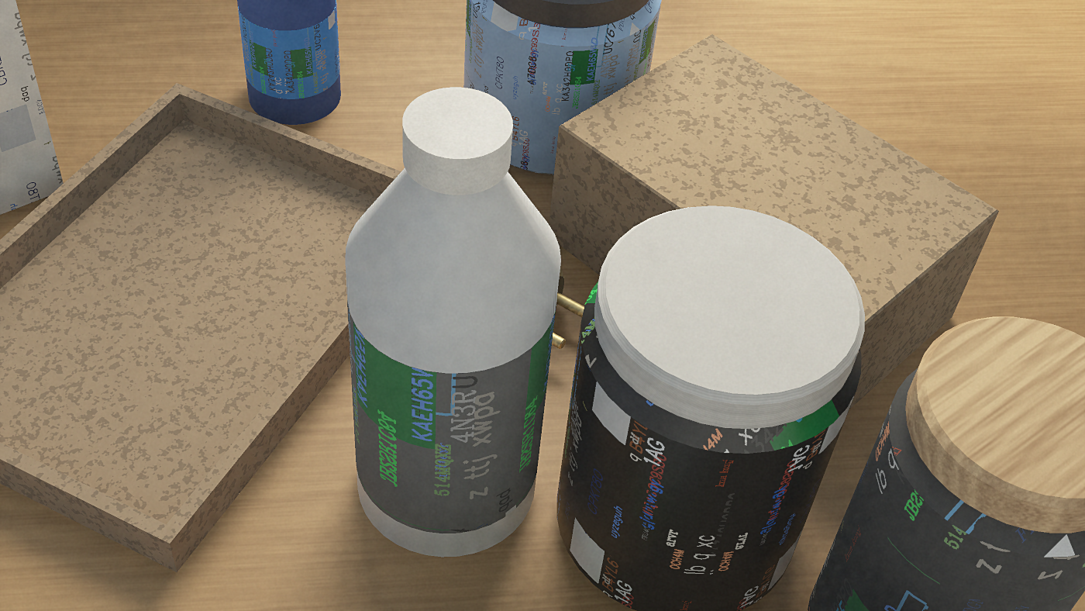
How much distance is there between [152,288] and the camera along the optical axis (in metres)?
0.539

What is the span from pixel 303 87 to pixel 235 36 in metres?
0.077

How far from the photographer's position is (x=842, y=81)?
2.186ft

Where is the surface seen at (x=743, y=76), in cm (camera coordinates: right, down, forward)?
(8.4, -9.5, 56.1)

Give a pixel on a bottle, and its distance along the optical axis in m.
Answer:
(450,333), 0.382 m

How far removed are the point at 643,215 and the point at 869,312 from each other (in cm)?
9.7

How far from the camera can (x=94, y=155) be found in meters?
0.593

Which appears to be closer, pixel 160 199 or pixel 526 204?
pixel 526 204

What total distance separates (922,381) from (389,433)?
16.4 cm

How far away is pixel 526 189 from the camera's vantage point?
1.961ft

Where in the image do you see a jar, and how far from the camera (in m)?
(705, 407), 0.374 m

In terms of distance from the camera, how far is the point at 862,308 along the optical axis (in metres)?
0.397

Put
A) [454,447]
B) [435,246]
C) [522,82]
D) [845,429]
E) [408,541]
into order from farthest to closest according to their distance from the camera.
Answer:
[522,82], [845,429], [408,541], [454,447], [435,246]

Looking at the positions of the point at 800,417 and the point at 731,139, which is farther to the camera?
the point at 731,139

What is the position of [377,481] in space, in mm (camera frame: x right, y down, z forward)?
(-55, 59, 452)

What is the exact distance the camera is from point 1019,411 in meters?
0.358

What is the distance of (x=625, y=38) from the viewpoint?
21.77 inches

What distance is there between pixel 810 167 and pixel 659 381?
183mm

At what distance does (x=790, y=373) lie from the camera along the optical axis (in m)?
0.377
